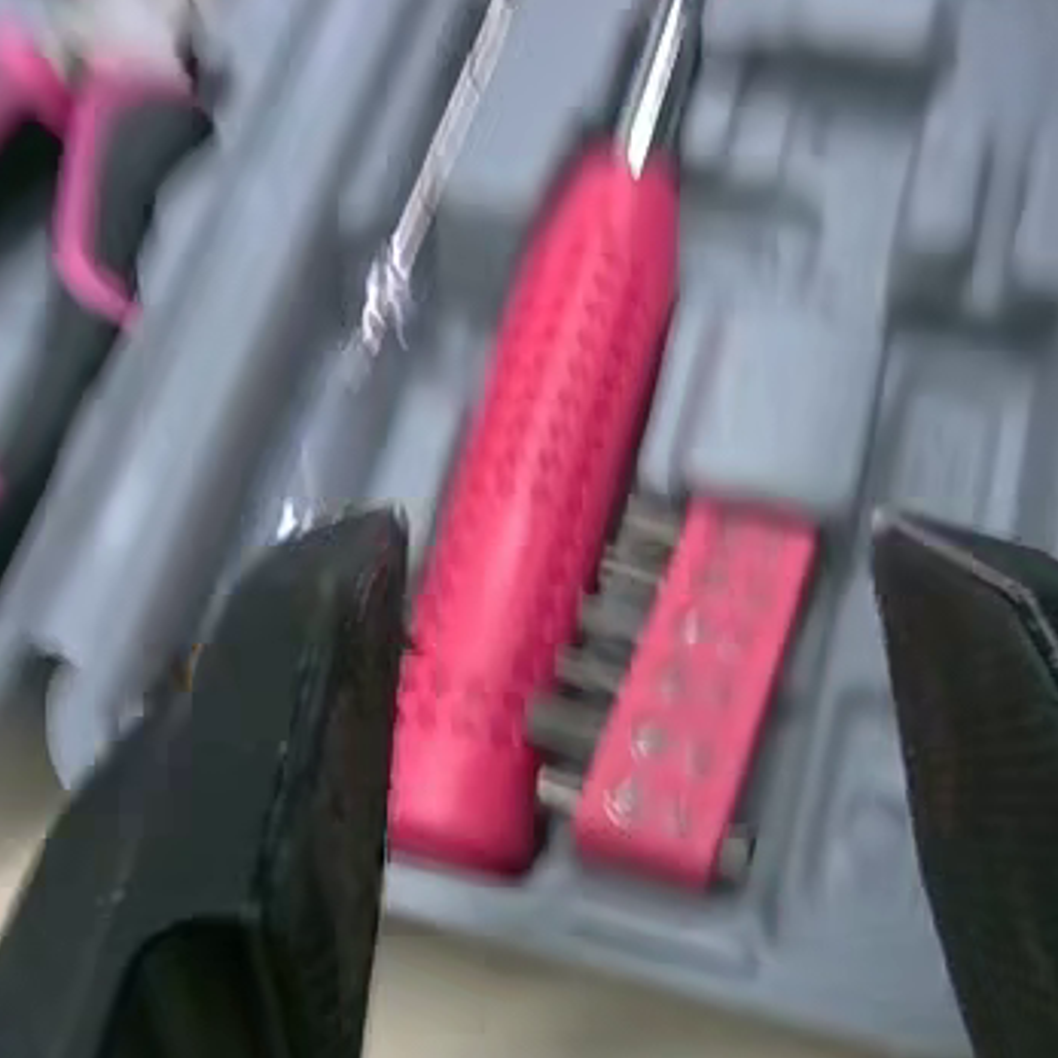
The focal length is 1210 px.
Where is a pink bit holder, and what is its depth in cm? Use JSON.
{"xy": [684, 684], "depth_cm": 14.7}
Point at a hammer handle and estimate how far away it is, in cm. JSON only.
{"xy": [519, 504], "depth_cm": 16.1}
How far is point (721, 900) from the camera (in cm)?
13.8
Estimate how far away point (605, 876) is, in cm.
14.0
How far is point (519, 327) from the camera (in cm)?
17.5
